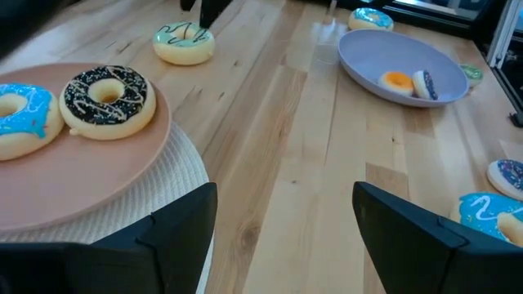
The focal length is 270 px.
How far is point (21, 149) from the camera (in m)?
0.21
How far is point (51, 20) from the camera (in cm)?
38.9
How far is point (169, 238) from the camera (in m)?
0.07
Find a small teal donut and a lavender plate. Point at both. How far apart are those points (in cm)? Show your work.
Small teal donut: at (369, 15), depth ~ 48.4 cm
Lavender plate: at (377, 51), depth ~ 44.8 cm
Gap in the image plane ~ 8.0 cm
Depth gap = 48.4 - 44.8 = 3.6 cm
Straight-line distance = sqrt(gap in the image plane**2 + depth gap**2) = sqrt(8.0**2 + 3.6**2) = 8.8 cm
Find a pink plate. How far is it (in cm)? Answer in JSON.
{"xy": [62, 180], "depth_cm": 21.5}
